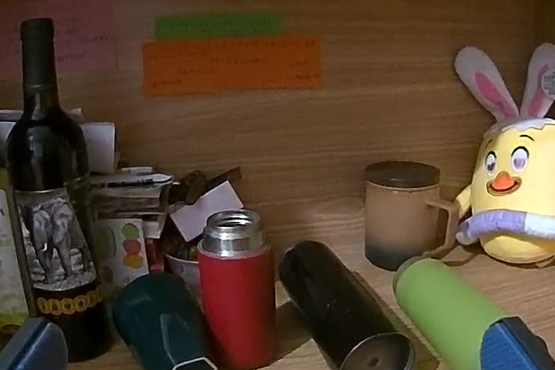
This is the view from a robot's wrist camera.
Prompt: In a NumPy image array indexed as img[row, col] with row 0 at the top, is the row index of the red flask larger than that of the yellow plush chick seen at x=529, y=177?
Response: yes

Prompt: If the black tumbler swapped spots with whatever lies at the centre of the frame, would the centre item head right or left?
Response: right

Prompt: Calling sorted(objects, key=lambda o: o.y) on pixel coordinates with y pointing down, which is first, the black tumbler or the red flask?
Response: the red flask

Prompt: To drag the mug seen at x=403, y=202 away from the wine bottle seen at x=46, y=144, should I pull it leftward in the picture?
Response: no

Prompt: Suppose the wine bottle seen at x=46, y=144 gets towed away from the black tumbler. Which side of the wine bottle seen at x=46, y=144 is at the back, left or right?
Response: right

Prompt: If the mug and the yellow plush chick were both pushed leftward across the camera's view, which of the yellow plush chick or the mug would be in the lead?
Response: the mug

